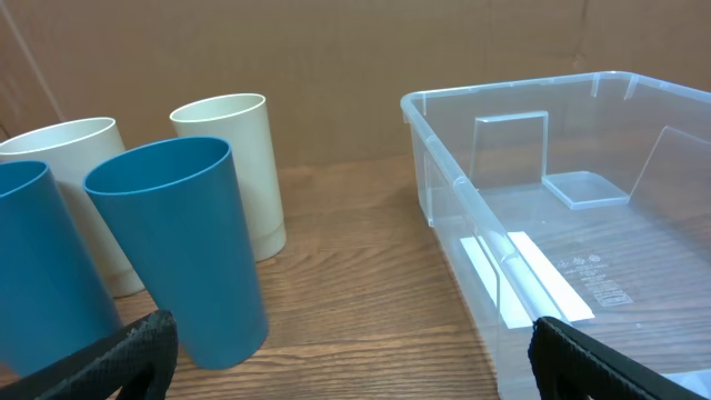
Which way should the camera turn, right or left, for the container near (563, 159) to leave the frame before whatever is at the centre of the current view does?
left
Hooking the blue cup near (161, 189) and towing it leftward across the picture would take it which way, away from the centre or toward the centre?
away from the centre
